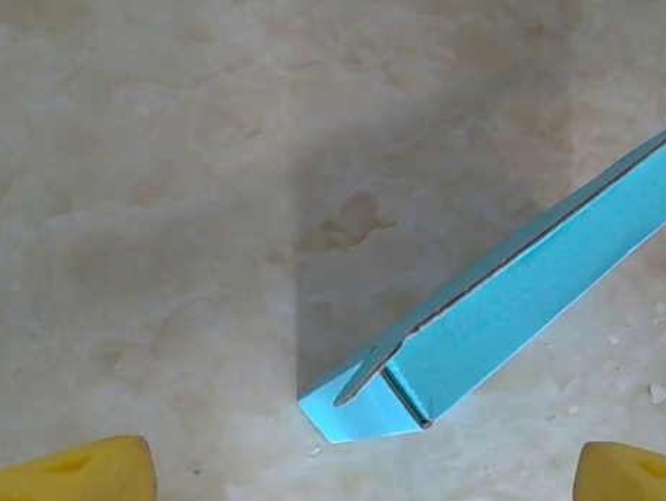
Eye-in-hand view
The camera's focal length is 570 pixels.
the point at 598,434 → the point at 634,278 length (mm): 108
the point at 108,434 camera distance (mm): 265
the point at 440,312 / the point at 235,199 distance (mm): 172
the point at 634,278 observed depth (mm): 363
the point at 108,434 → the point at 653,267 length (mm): 343
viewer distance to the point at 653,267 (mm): 370
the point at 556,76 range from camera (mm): 406
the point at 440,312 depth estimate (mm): 176
